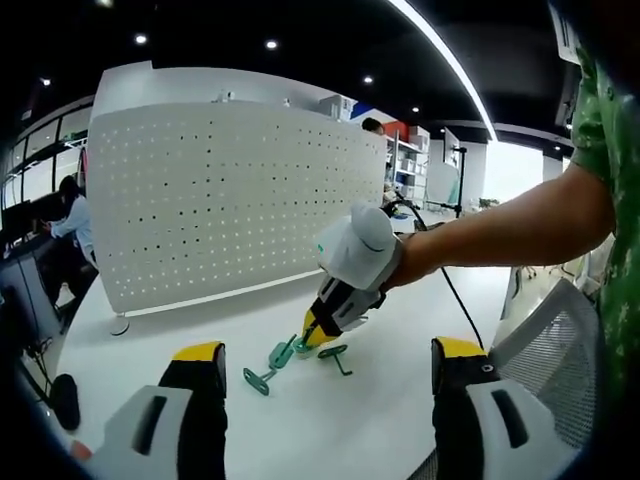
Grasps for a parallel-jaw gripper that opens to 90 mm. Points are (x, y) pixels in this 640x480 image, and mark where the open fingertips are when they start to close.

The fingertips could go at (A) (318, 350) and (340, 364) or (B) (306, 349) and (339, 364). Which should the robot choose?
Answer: A

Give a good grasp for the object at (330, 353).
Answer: [[330, 367], [336, 342]]

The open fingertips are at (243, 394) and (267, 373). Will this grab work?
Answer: Yes

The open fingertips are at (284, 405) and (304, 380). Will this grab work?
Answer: No

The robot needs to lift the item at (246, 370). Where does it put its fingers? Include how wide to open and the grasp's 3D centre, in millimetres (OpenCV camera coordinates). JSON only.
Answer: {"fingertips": [[247, 392], [265, 377]], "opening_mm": 32, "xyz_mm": [-84, 171, 208]}

